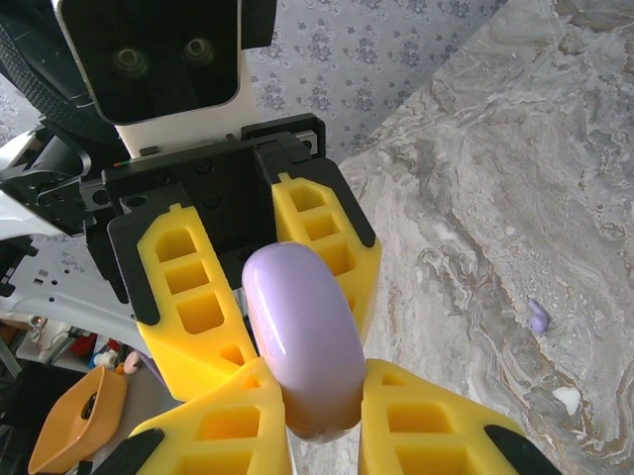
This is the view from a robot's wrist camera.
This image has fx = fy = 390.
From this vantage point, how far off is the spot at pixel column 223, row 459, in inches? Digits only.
2.3
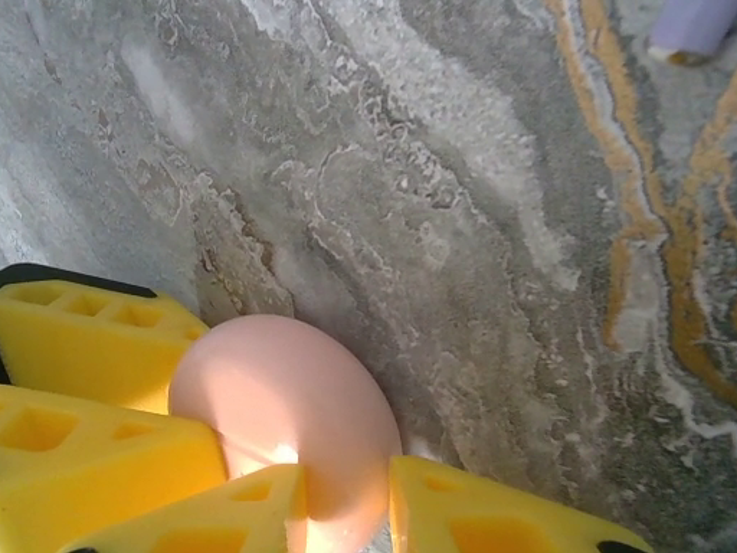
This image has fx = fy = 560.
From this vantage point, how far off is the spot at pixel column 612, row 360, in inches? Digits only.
2.8
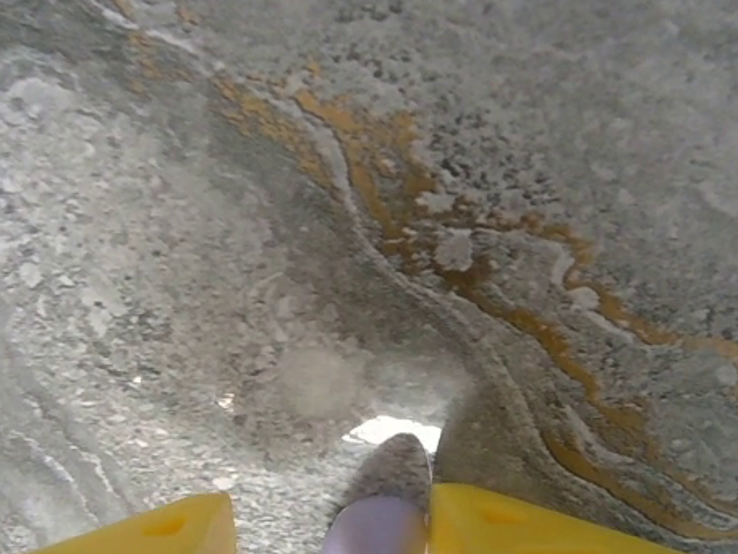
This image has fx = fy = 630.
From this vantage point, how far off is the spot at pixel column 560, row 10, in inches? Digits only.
2.8
